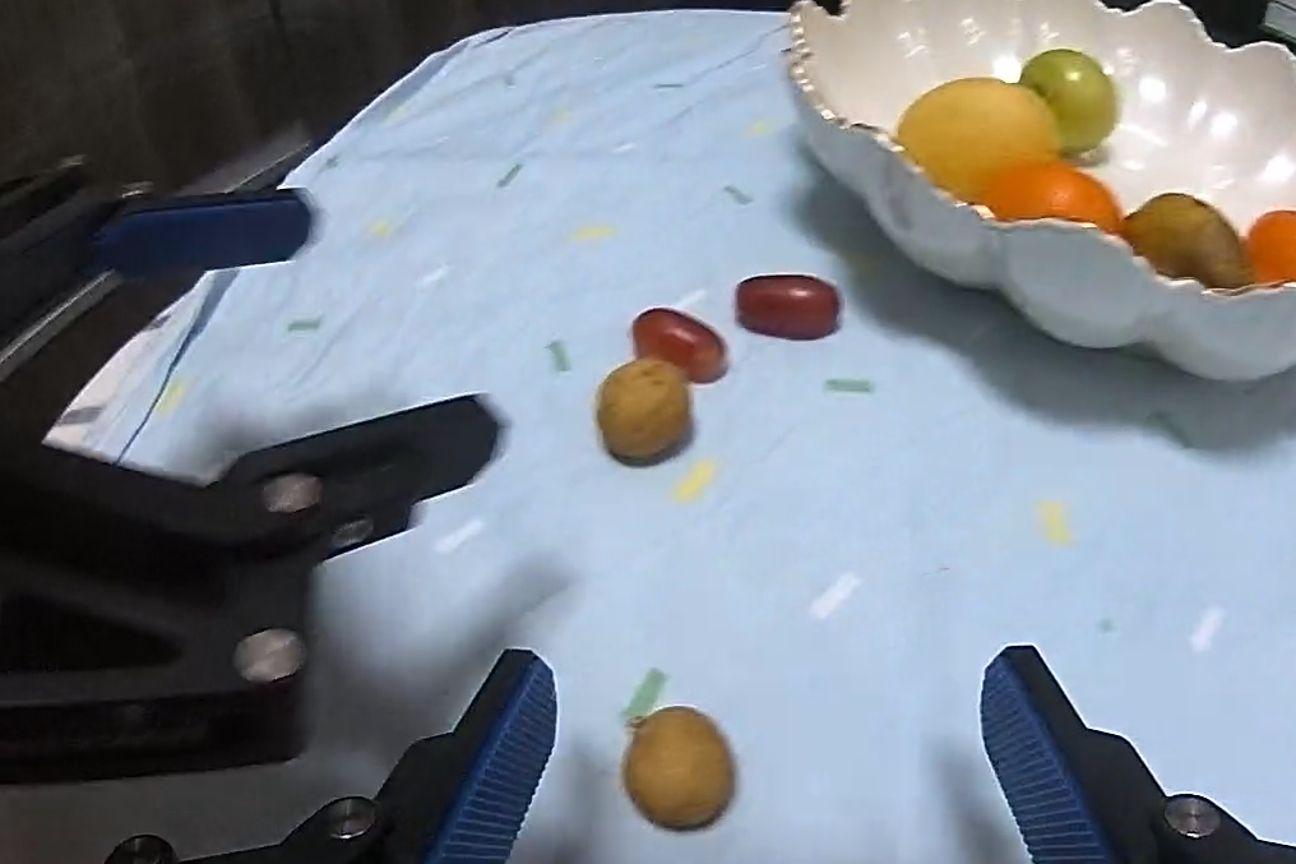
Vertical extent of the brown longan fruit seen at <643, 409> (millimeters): 19
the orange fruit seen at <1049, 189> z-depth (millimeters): 215
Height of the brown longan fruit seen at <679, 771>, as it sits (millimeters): 16
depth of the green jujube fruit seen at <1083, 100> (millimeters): 292
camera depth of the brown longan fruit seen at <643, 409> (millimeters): 198
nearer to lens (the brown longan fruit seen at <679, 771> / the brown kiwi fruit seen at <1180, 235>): brown longan fruit
